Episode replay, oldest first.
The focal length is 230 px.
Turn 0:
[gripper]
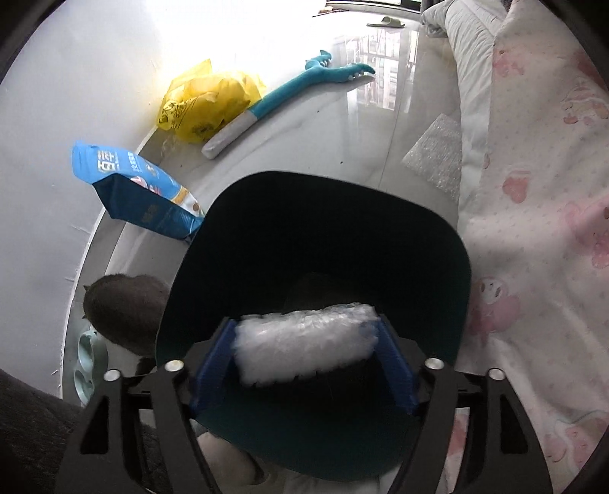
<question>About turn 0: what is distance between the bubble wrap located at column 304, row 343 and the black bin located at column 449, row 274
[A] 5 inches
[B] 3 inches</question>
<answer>[A]</answer>
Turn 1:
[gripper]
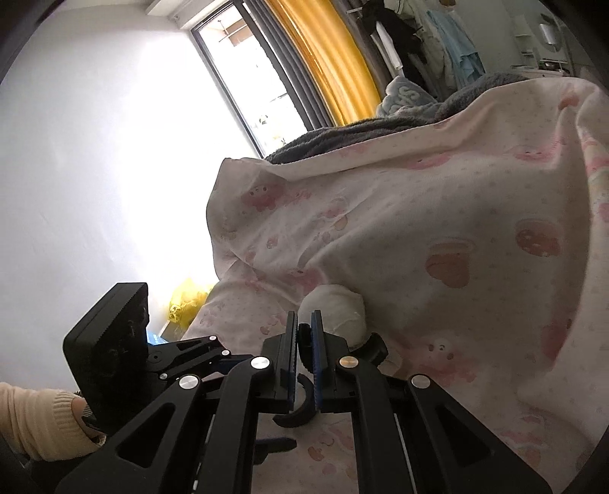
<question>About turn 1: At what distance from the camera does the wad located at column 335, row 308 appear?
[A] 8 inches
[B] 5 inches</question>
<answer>[A]</answer>
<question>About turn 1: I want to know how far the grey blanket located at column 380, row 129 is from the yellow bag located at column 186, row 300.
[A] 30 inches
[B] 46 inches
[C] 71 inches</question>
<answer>[B]</answer>
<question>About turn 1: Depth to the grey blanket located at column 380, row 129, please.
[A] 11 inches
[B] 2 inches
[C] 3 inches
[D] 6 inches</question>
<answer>[A]</answer>
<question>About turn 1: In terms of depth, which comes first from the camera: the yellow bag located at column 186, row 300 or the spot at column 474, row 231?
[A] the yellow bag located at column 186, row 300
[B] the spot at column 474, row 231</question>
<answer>[B]</answer>
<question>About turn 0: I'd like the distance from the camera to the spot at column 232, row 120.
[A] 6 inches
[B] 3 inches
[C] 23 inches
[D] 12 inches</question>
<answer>[C]</answer>
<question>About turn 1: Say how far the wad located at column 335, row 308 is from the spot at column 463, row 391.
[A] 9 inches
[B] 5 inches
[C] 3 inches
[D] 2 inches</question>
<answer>[B]</answer>
